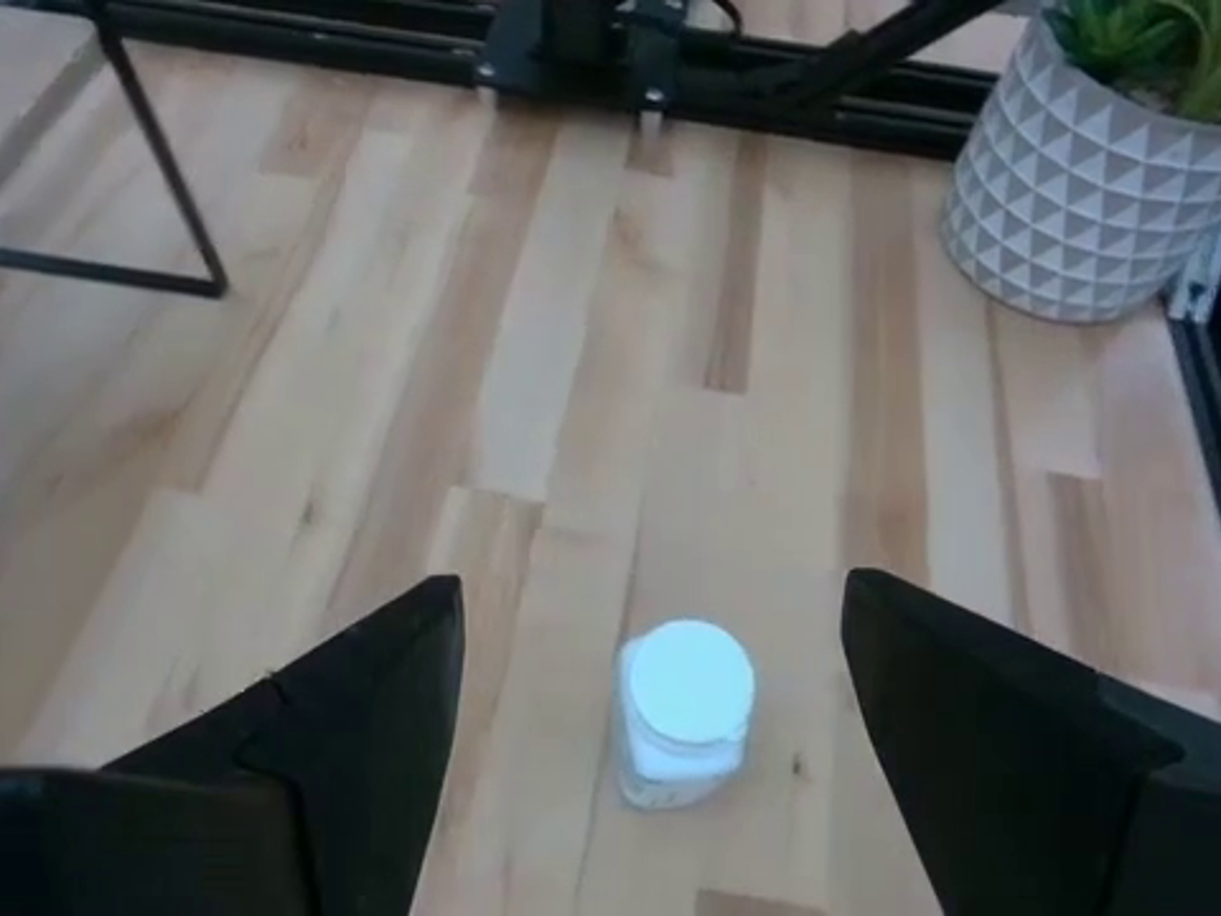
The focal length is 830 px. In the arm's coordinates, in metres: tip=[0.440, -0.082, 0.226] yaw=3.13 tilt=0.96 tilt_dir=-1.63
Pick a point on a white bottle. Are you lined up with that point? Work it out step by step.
White bottle: at (685, 678)
Where the gripper would land if it went straight down: (563, 881)
Error right in the image ≈ 0.032 m
Error up in the image ≈ 0.045 m
Image right, in the arm's axes = (cos(yaw), sin(yaw)) = (cos(3.13), sin(3.13)) = (-1.000, 0.012)
Image up, in the arm's axes = (-sin(yaw), cos(yaw)) = (-0.012, -1.000)
Move = error right × image right + error up × image up = 0.032 × (-1.000, 0.012) + 0.045 × (-0.012, -1.000) = (-0.033, -0.045) m
New position = tip + move = (0.440, -0.082) + (-0.033, -0.045) = (0.407, -0.127) m
Distance to move = √((-0.033)² + (-0.045)²) = 0.056 m
Lined up (within 0.02 m)? 0.056 ≥ 0.02, so no
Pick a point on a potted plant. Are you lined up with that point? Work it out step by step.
Potted plant: at (1161, 92)
Where the gripper would land if it went straight down: (563, 881)
Error right in the image ≈ 0.259 m
Error up in the image ≈ 0.304 m
Image right, in the arm's axes = (cos(yaw), sin(yaw)) = (cos(3.13), sin(3.13)) = (-1.000, 0.012)
Image up, in the arm's axes = (-sin(yaw), cos(yaw)) = (-0.012, -1.000)
Move = error right × image right + error up × image up = 0.259 × (-1.000, 0.012) + 0.304 × (-0.012, -1.000) = (-0.263, -0.301) m
New position = tip + move = (0.440, -0.082) + (-0.263, -0.301) = (0.177, -0.383) m
Distance to move = √((-0.263)² + (-0.301)²) = 0.400 m
Lined up (within 0.02 m)? 0.400 ≥ 0.02, so no
